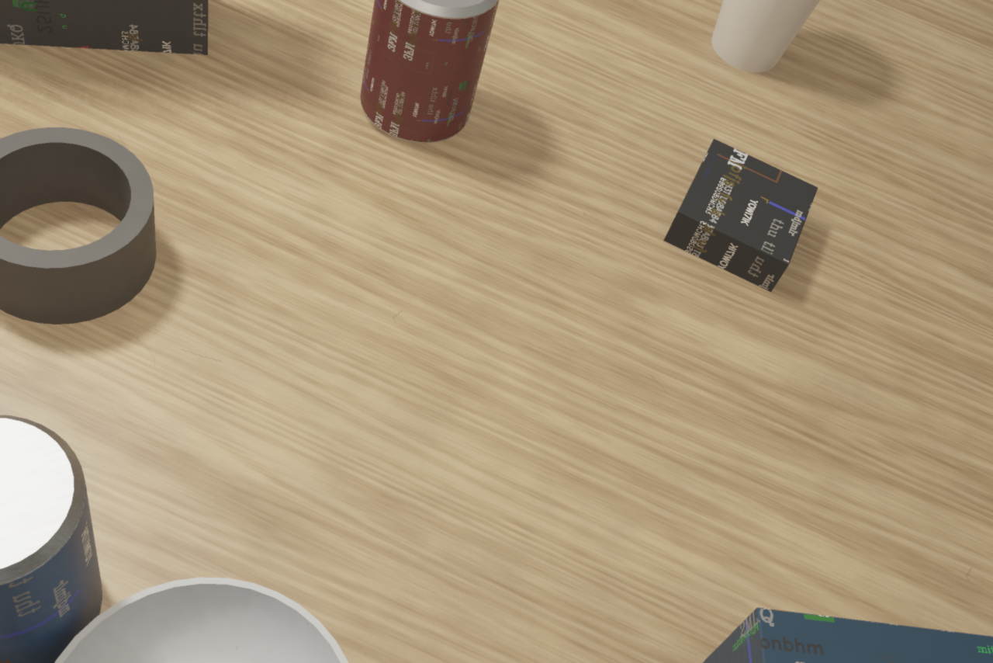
Q1. Range to the surface at (969, 648)?
A1. Roughly 52.3 cm.

Q2. depth from camera for the surface at (128, 112)
A2. Roughly 70.7 cm.

Q3. Estimate the camera's range to the box @ (742, 215).
A3. Roughly 72.5 cm.

